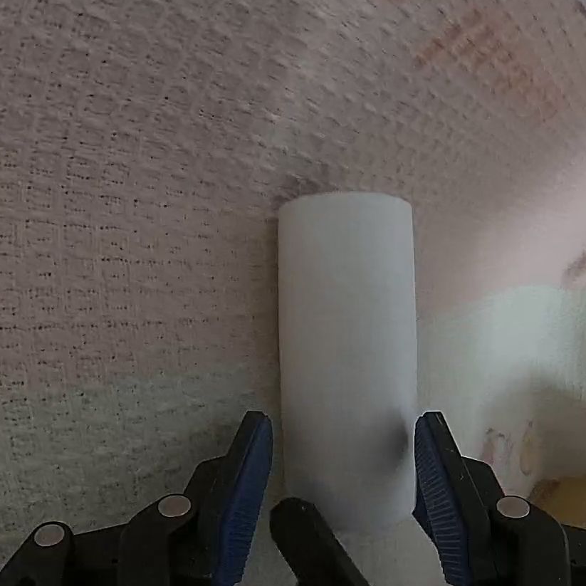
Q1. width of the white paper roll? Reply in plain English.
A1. Close to 41 millimetres.

